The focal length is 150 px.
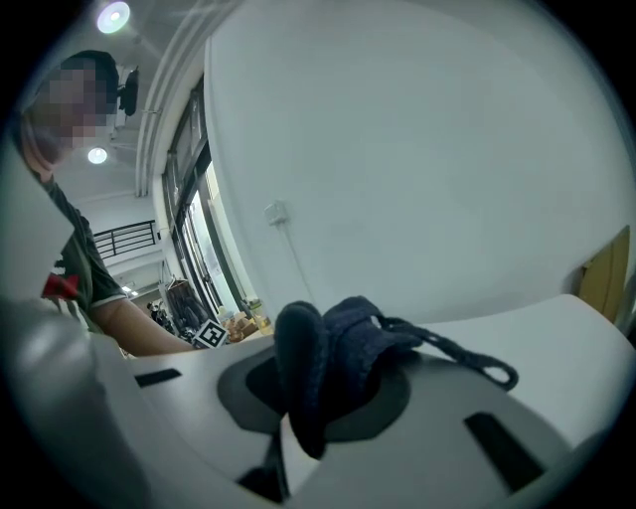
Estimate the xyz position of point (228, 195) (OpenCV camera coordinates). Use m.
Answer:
(-0.540, -0.351, 0.760)

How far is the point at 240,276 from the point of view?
5.131 feet

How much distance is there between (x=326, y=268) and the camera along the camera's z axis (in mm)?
577

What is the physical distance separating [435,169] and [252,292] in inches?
67.55

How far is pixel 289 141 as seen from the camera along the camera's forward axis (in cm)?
51.4

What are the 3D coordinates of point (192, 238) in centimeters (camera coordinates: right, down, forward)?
(-213.6, -28.8, 204.0)

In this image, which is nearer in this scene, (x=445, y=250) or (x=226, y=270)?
(x=445, y=250)

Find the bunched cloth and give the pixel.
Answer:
(327, 357)

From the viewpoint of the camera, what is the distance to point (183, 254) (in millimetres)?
2493

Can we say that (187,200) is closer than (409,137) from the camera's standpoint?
No

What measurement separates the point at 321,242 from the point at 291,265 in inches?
7.73

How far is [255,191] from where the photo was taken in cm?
66.8

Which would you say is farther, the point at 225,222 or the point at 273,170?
the point at 225,222

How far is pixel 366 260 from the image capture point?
0.489 metres

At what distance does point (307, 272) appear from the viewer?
0.630m

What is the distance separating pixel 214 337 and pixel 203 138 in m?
2.132

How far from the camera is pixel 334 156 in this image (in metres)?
0.451

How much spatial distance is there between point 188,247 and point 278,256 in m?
2.813
